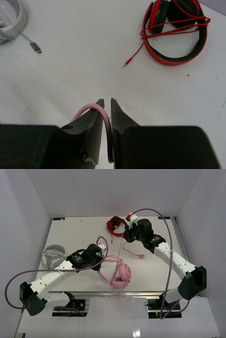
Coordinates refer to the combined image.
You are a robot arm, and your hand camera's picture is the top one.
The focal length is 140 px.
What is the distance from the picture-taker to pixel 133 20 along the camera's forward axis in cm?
43.4

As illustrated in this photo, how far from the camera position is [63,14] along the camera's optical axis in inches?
18.50

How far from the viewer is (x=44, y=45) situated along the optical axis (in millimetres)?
451

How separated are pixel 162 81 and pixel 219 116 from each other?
0.543ft

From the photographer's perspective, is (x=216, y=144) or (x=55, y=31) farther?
(x=55, y=31)

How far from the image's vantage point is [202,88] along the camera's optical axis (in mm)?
365

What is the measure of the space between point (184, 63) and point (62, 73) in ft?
1.149

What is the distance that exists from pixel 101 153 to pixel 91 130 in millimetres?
322

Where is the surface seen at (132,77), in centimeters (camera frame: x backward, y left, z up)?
(-39.4, -5.5, 2.7)

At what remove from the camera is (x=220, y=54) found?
1.247 feet

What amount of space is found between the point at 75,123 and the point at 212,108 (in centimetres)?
38.9

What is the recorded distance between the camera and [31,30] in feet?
1.542

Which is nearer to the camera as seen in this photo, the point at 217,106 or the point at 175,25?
the point at 217,106

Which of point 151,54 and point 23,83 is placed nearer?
point 151,54

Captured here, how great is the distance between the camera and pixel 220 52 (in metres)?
0.381

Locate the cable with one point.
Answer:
(88, 107)

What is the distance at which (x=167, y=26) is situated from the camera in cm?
41.2

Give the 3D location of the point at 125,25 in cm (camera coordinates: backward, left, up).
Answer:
(-43.3, -3.9, 19.1)
